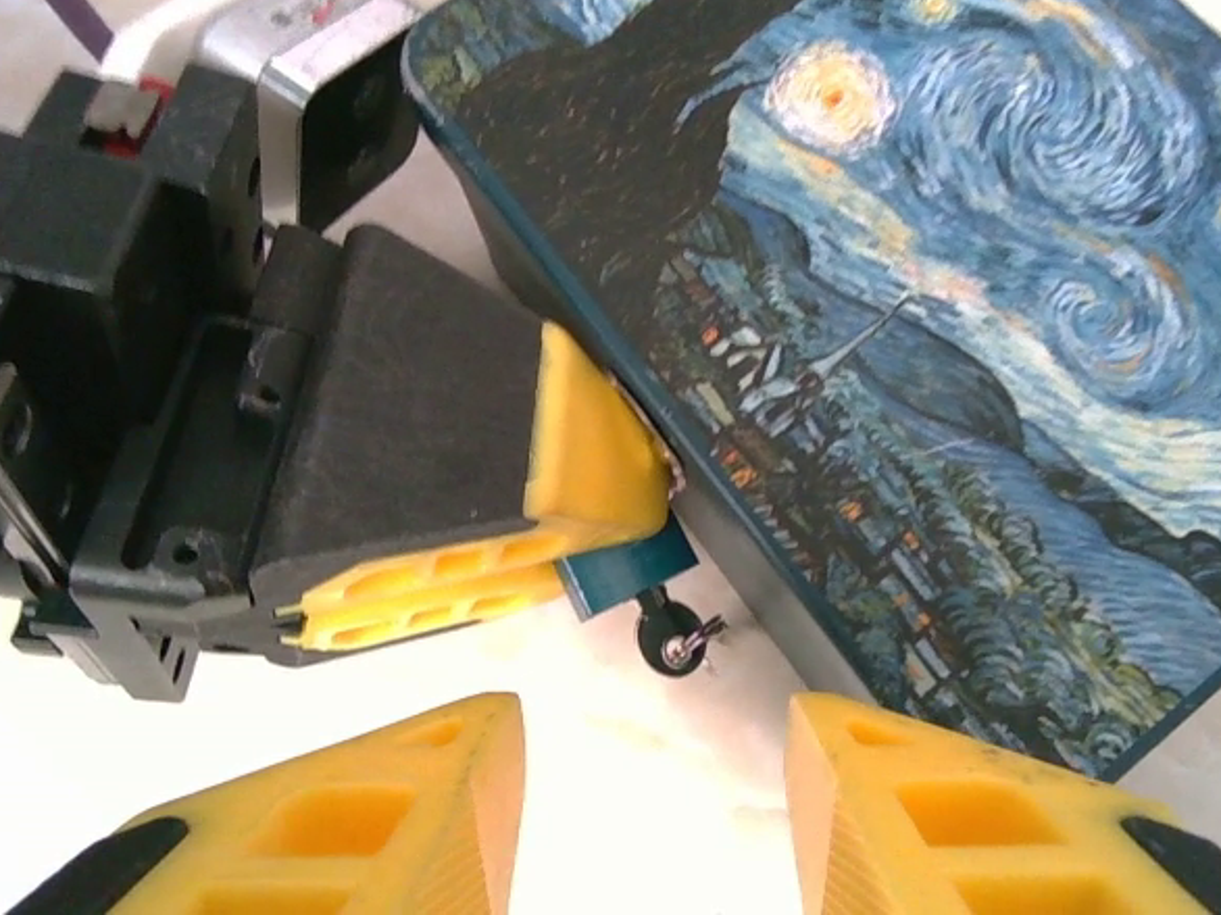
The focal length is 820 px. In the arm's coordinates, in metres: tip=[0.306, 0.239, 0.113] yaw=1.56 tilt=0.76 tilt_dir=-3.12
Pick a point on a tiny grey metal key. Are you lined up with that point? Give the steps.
Tiny grey metal key: pixel (669, 638)
Going straight down, the gripper lands at: (669, 710)
Gap right in the picture ≈ 0.000 m
Gap up in the picture ≈ 0.016 m
Picture right, in the arm's axes = (cos(yaw), sin(yaw)) = (cos(1.56), sin(1.56)) = (0.011, 1.000)
Picture up, in the arm's axes = (-sin(yaw), cos(yaw)) = (-1.000, 0.011)
Move = gap right × picture right + gap up × picture up = 0.000 × (0.011, 1.000) + 0.016 × (-1.000, 0.011) = (-0.016, 0.000) m
New position = tip + move = (0.306, 0.239) + (-0.016, 0.000) = (0.290, 0.239) m
Length of the move = √((-0.016)² + 0.000²) = 0.016 m
Lined up (within 0.02 m)? 0.016 < 0.02, so yes
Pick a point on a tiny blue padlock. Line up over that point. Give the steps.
Tiny blue padlock: pixel (607, 582)
Going straight down, the gripper lands at: (669, 710)
Gap right in the picture ≈ -0.010 m
Gap up in the picture ≈ 0.023 m
Picture right, in the arm's axes = (cos(yaw), sin(yaw)) = (cos(1.56), sin(1.56)) = (0.011, 1.000)
Picture up, in the arm's axes = (-sin(yaw), cos(yaw)) = (-1.000, 0.011)
Move = gap right × picture right + gap up × picture up = -0.010 × (0.011, 1.000) + 0.023 × (-1.000, 0.011) = (-0.023, -0.010) m
New position = tip + move = (0.306, 0.239) + (-0.023, -0.010) = (0.283, 0.229) m
Length of the move = √((-0.023)² + (-0.010)²) = 0.025 m
Lined up to begin with (within 0.02 m)? 0.025 ≥ 0.02, so no
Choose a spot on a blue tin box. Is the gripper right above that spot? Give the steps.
Blue tin box: pixel (986, 290)
Going straight down, the gripper lands at: (669, 710)
Gap right in the picture ≈ 0.055 m
Gap up in the picture ≈ 0.069 m
Picture right, in the arm's axes = (cos(yaw), sin(yaw)) = (cos(1.56), sin(1.56)) = (0.011, 1.000)
Picture up, in the arm's axes = (-sin(yaw), cos(yaw)) = (-1.000, 0.011)
Move = gap right × picture right + gap up × picture up = 0.055 × (0.011, 1.000) + 0.069 × (-1.000, 0.011) = (-0.068, 0.056) m
New position = tip + move = (0.306, 0.239) + (-0.068, 0.056) = (0.238, 0.295) m
Length of the move = √((-0.068)² + 0.056²) = 0.088 m
Lined up (within 0.02 m)? 0.088 ≥ 0.02, so no
